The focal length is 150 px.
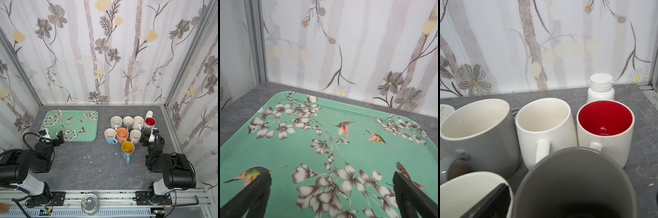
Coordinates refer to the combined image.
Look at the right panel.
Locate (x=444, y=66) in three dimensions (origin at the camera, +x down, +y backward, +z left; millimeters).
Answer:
(-123, -539, 308)

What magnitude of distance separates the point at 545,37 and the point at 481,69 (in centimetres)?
22.8

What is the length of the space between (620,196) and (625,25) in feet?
1.470

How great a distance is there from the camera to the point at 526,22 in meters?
0.440

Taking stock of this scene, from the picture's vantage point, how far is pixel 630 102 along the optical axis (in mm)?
351

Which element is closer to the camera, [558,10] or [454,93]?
[558,10]

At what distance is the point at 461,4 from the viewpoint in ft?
1.464

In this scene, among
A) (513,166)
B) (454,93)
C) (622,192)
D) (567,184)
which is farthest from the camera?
(454,93)

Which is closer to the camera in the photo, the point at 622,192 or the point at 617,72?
the point at 622,192

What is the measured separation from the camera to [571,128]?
21.0 centimetres

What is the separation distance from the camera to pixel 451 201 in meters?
0.145

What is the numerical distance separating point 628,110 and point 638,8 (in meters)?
0.344

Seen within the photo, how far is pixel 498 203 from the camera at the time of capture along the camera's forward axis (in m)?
0.093

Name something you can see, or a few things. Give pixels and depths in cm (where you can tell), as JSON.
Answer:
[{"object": "dark grey mug", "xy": [572, 197], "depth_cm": 15.9}, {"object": "red-lined white mug", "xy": [605, 127], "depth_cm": 24.7}, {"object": "white bottle", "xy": [601, 86], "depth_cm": 23.8}, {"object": "light grey mug", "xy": [481, 127]}]

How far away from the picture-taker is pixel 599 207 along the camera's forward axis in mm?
156

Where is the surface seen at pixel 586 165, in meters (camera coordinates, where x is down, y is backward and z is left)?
(0.047, -0.130, -0.035)

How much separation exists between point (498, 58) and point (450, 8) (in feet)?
0.493

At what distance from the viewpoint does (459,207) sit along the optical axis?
0.490 ft
